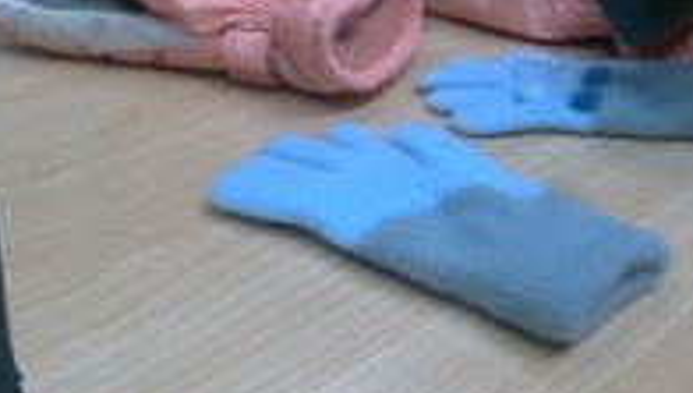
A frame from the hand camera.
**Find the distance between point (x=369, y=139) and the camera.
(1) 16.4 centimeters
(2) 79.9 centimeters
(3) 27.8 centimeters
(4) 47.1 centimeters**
3

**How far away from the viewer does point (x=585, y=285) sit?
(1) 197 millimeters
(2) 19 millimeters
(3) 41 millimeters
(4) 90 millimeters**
1

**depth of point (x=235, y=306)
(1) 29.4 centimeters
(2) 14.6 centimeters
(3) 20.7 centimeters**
3

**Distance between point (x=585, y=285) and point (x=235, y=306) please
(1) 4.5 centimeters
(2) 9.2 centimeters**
2

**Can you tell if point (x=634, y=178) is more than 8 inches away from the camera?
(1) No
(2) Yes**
2

